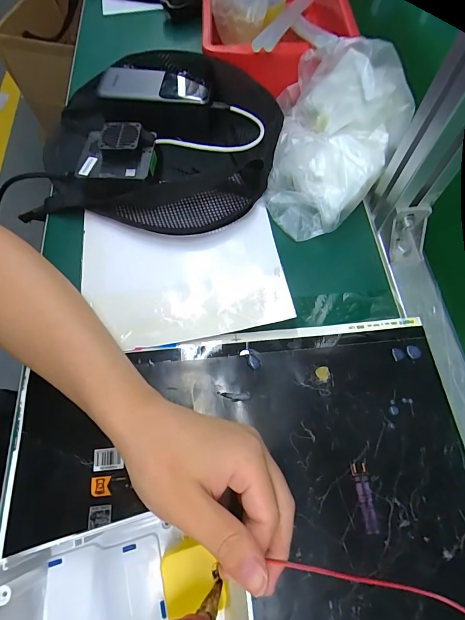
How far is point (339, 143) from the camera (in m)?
0.307
